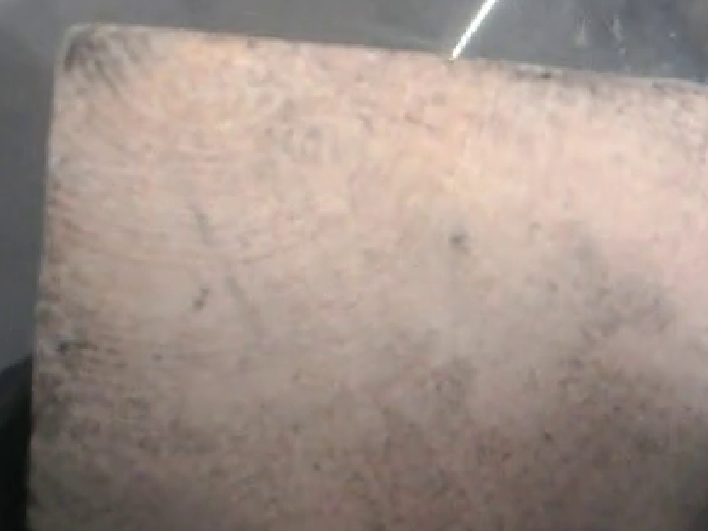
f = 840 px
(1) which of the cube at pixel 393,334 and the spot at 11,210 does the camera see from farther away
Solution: It's the spot at 11,210.
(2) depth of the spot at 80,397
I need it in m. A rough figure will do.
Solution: About 0.09 meters.
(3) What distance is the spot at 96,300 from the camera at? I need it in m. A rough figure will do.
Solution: Somewhere near 0.09 meters.
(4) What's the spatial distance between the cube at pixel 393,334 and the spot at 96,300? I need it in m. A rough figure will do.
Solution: roughly 0.03 meters
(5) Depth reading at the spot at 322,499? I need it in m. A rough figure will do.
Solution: That's 0.09 meters.
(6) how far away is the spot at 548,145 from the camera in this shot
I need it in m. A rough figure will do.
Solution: It's roughly 0.09 meters from the lens.
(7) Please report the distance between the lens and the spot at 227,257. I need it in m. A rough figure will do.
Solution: Maybe 0.09 meters.
